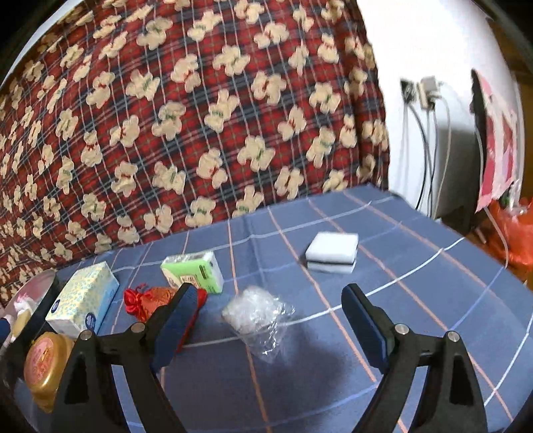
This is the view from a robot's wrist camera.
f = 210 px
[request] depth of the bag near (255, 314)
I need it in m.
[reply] Estimated at 0.181 m.
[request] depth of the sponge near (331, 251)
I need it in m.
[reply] Estimated at 0.232 m.
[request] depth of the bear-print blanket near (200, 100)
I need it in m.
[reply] Estimated at 0.321 m.
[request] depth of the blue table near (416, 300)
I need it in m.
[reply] Estimated at 0.166 m.
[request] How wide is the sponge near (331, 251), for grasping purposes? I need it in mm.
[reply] About 60 mm, judging by the image.
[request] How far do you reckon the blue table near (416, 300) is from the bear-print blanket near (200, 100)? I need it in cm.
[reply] 46.1 cm
